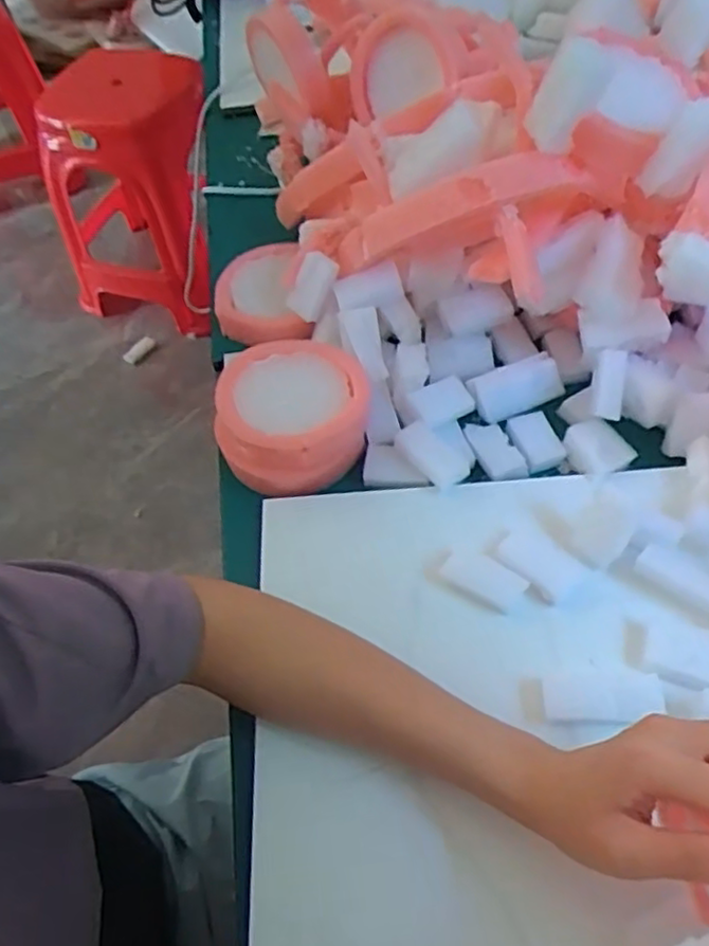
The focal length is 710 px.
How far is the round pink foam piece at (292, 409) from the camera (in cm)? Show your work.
Opposite edges: (214, 414), (369, 414)
Physical span ≈ 10.9 cm
Apparent span = 369 - 214 = 155 px
Distance from the camera = focal length · physical span / apparent span = 710 · 10.9 / 155 = 49.9 cm
